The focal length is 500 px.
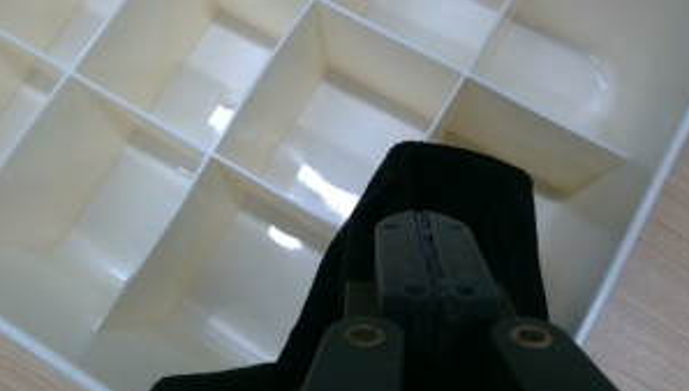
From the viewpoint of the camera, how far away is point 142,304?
0.17m

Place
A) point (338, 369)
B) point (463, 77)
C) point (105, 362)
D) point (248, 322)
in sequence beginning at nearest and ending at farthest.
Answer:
point (338, 369) → point (105, 362) → point (463, 77) → point (248, 322)

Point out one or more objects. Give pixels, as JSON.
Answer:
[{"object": "black cloth", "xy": [465, 193]}]

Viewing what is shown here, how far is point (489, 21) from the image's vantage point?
0.702ft

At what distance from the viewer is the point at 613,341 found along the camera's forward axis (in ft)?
0.60

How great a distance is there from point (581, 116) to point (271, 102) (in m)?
0.12

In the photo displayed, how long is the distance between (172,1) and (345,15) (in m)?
0.07

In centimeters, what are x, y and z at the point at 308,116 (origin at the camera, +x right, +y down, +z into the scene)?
(-1.4, -3.2, 21.1)

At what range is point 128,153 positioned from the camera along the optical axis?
0.21 m

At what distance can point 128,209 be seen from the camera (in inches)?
8.23

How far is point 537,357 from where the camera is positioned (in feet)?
0.21

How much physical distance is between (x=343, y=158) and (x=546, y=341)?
0.14 metres

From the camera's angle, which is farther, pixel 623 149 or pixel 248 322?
pixel 248 322

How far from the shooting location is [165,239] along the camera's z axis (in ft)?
0.52

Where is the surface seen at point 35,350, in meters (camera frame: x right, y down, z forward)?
(-0.073, 0.037, 0.121)

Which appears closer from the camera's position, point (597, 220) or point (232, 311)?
point (597, 220)

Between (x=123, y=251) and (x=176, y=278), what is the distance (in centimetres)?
3.8

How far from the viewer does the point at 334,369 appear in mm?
63
